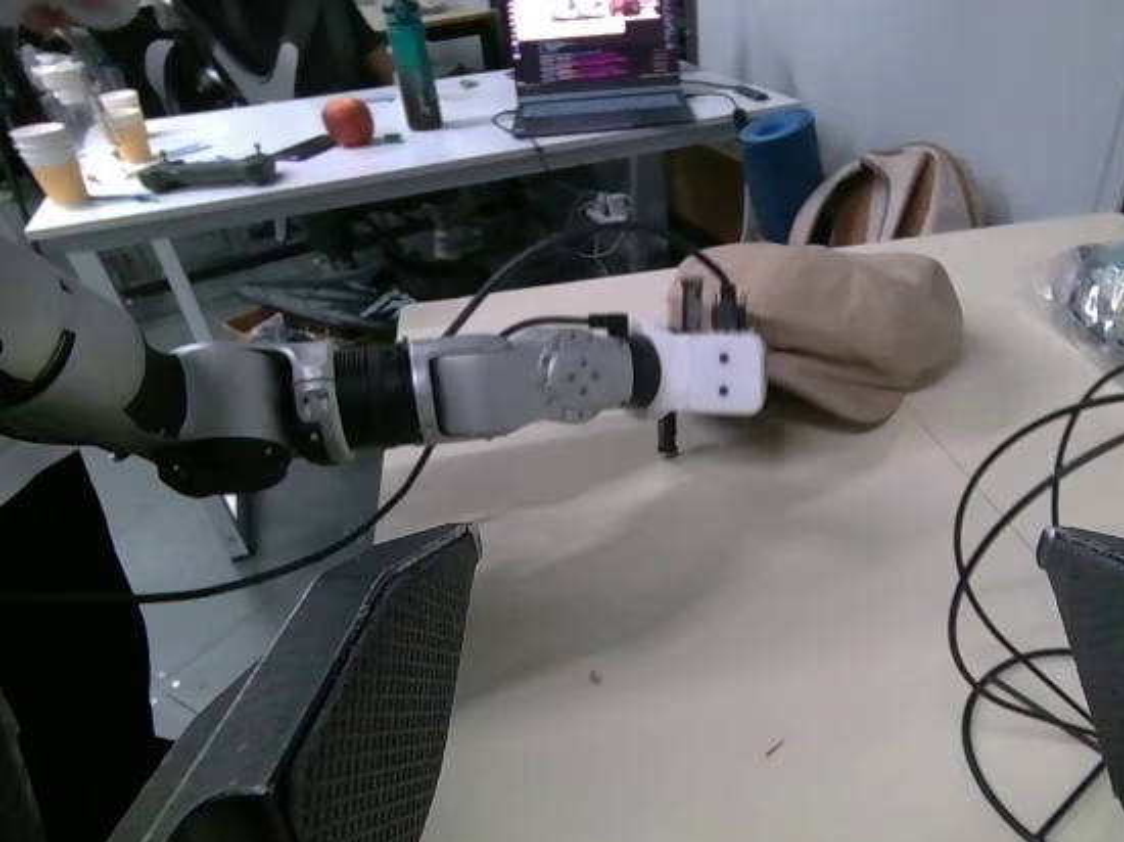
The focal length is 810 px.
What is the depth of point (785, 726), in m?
0.378
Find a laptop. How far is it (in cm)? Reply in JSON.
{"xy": [595, 62], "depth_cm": 128.1}
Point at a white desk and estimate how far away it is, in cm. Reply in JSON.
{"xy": [370, 154], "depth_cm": 120.7}
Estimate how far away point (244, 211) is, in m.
1.095
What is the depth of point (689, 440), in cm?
57.3
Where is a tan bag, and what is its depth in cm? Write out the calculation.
Pixel: (890, 195)
Edges: (799, 210), (972, 181)
Apparent size = √((972 − 799)² + (210 − 181)²) = 175 px
Physical size ≈ 24.3 cm
Distance = focal length × physical size / apparent size = 810 × 24.3 / 175 = 112.5 cm
